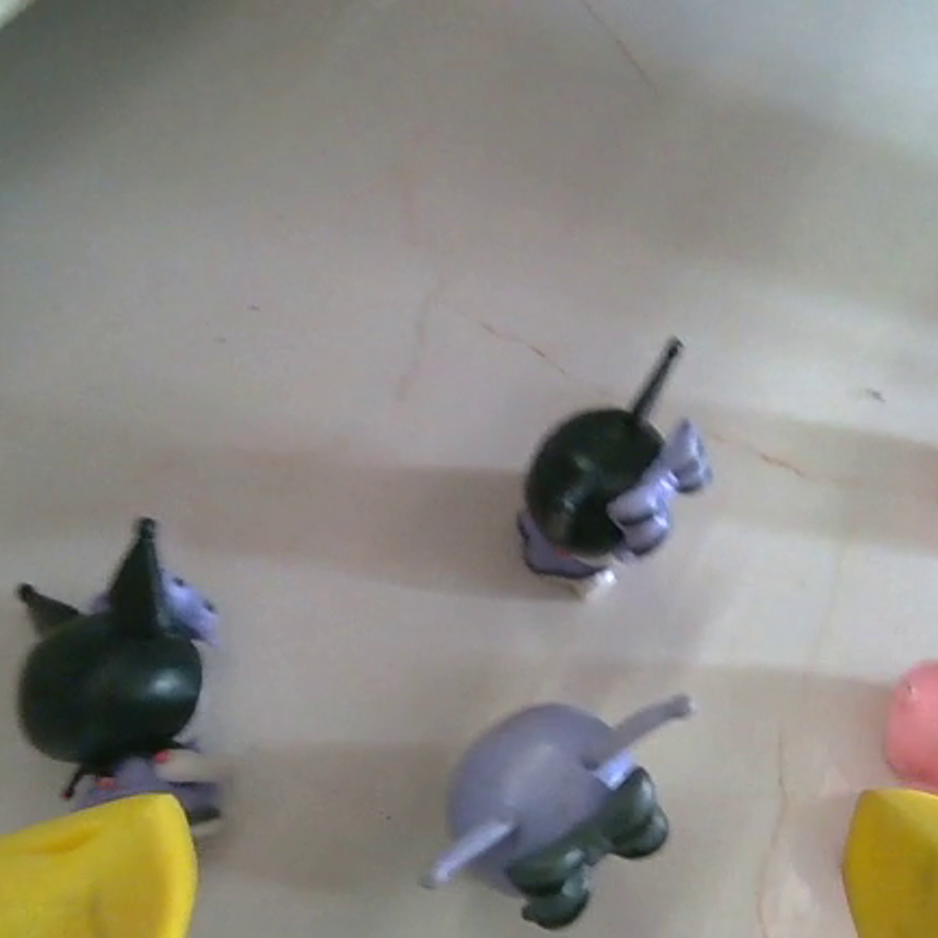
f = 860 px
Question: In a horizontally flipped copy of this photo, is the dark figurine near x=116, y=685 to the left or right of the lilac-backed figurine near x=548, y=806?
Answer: right

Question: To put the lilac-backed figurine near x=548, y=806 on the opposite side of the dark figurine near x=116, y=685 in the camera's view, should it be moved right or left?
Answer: left

